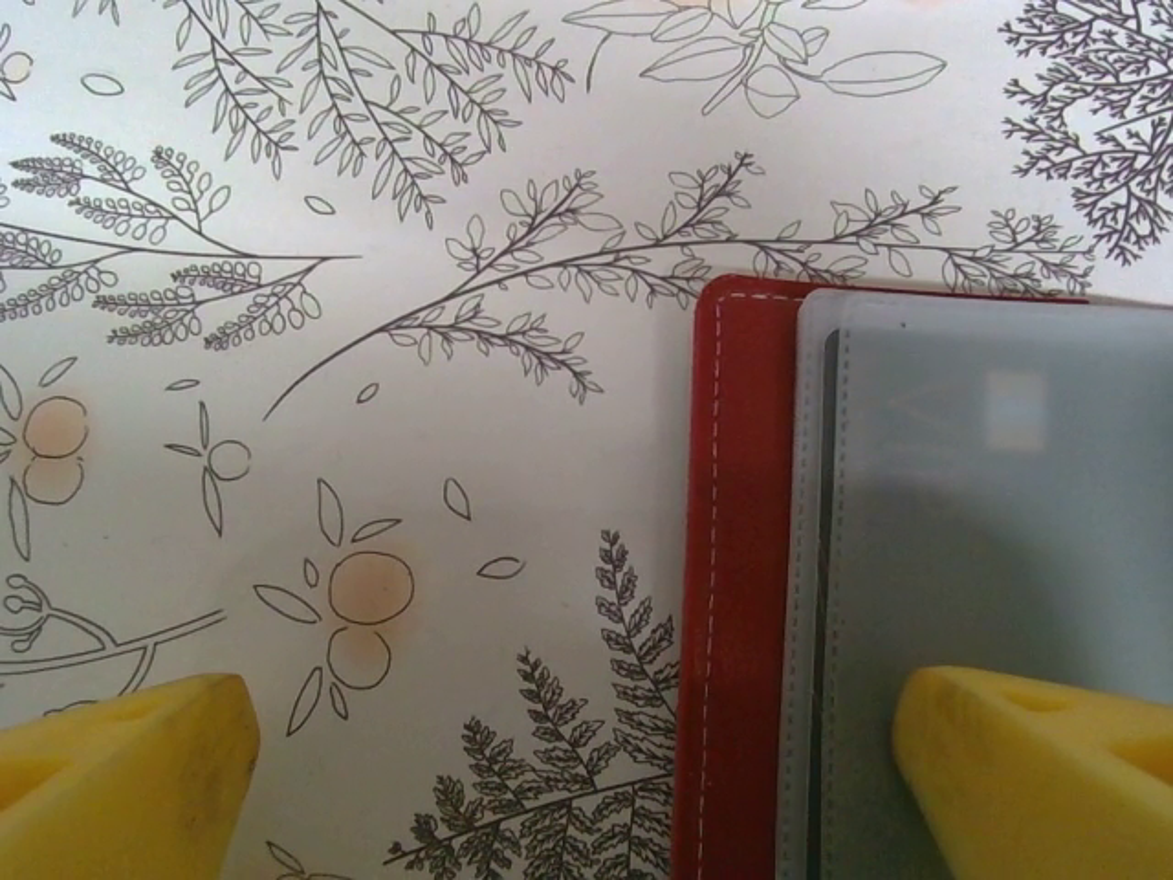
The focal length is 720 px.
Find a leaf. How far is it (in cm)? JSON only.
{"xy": [873, 74], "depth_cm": 11.8}
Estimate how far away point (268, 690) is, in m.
0.103
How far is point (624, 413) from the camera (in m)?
0.109
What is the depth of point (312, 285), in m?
0.115
